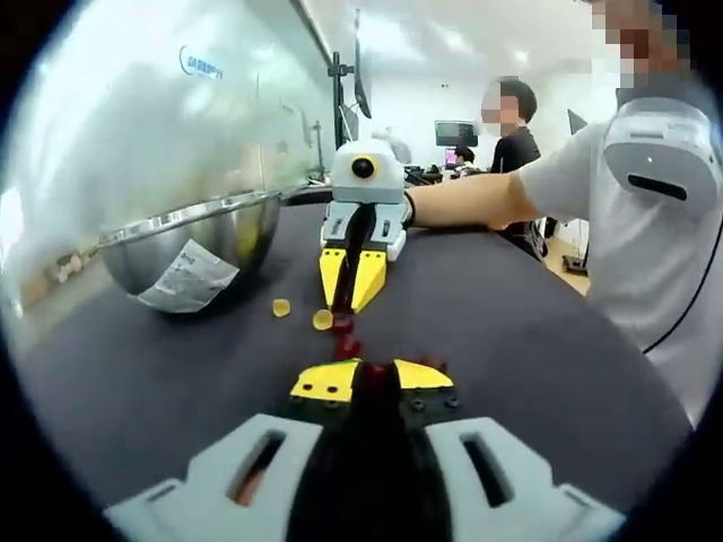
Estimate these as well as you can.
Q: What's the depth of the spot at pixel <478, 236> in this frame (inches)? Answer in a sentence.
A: The spot at pixel <478, 236> appears at a camera distance of 14.2 in.
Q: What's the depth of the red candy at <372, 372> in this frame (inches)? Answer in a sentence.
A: The red candy at <372, 372> appears at a camera distance of 4.6 in.
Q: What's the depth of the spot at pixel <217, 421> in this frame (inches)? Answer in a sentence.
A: The spot at pixel <217, 421> appears at a camera distance of 3.4 in.
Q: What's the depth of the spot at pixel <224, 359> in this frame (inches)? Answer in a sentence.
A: The spot at pixel <224, 359> appears at a camera distance of 5.3 in.
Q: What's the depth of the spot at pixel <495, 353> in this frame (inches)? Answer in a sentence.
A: The spot at pixel <495, 353> appears at a camera distance of 5.2 in.
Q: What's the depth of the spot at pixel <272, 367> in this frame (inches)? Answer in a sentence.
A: The spot at pixel <272, 367> appears at a camera distance of 5.2 in.
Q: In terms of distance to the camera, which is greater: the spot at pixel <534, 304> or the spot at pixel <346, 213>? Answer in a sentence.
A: Of the spot at pixel <534, 304> and the spot at pixel <346, 213>, the camera is farther from the spot at pixel <346, 213>.
